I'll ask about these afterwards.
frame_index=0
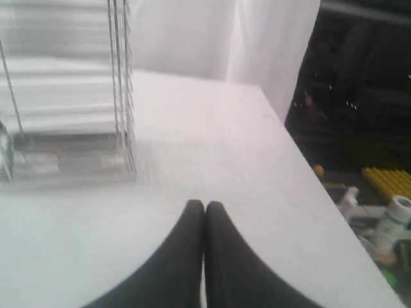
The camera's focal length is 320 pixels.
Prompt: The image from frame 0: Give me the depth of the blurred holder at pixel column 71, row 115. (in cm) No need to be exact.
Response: Approximately 53 cm

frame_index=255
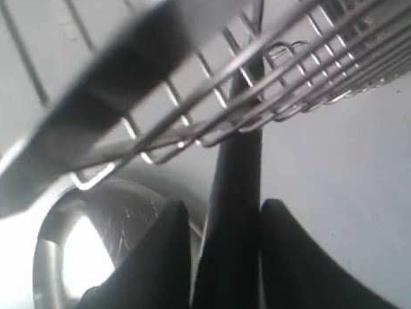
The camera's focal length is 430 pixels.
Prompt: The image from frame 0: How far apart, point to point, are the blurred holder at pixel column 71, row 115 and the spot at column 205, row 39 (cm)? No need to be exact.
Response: Approximately 36 cm

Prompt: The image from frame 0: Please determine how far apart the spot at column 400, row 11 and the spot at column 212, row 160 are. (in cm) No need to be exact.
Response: Approximately 126 cm

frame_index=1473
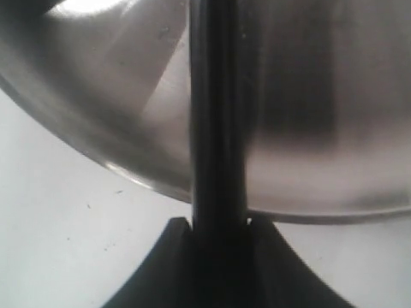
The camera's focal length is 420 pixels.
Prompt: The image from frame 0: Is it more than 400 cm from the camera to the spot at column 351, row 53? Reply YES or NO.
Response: NO

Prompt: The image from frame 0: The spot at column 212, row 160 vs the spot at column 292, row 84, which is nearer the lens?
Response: The spot at column 212, row 160

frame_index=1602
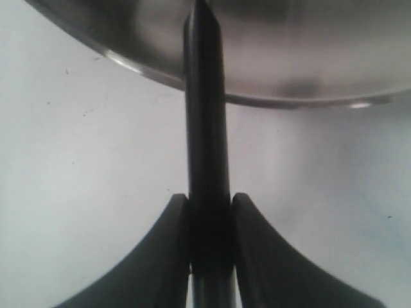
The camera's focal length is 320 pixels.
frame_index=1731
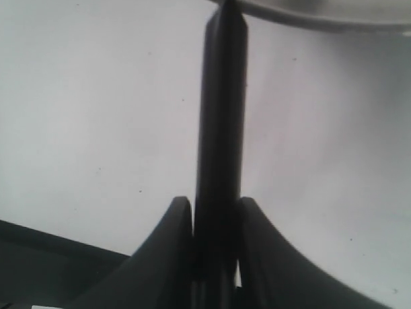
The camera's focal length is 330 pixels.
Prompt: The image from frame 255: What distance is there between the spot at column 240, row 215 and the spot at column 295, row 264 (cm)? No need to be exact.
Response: Approximately 3 cm

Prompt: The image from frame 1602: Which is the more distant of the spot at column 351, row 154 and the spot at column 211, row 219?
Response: The spot at column 351, row 154

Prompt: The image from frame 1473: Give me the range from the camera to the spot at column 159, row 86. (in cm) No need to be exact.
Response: Approximately 14 cm

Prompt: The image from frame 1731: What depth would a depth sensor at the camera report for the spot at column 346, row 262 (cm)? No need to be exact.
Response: Approximately 17 cm

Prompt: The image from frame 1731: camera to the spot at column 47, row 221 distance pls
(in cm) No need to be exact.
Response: Approximately 19 cm

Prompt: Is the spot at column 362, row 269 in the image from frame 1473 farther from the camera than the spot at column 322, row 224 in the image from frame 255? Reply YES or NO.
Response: NO

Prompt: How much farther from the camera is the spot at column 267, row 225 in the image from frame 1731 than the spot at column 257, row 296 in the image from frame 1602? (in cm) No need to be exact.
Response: 3 cm

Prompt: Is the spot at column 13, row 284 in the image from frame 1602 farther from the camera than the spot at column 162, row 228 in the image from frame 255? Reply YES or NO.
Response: YES

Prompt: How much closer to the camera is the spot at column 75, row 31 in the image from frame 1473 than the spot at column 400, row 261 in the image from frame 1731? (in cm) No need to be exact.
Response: 3 cm

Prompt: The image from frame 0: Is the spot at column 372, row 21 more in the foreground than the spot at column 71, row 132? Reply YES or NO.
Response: NO

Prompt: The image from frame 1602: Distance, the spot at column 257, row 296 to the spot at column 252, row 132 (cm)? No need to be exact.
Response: Approximately 8 cm

